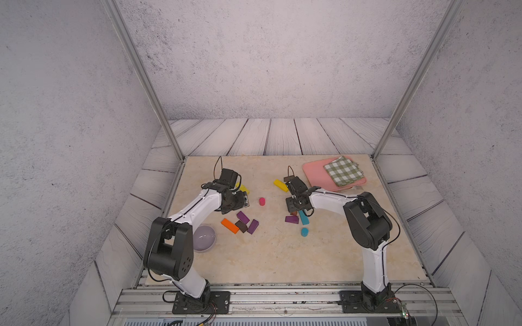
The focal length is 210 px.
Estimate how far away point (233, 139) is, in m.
1.180
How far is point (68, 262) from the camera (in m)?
0.563
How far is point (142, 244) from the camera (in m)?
0.897
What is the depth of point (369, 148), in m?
1.235
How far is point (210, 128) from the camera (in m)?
1.128
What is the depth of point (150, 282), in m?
0.801
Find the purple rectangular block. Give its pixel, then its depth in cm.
(254, 225), 93.6 cm
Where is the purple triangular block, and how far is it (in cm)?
(242, 216), 97.3 cm
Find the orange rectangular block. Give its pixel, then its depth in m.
(225, 222), 0.960 m
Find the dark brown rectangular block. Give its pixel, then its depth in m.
(242, 227), 0.932 m
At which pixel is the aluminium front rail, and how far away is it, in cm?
(424, 303), 75.5 cm
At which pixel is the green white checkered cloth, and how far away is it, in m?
(344, 171), 1.139 m
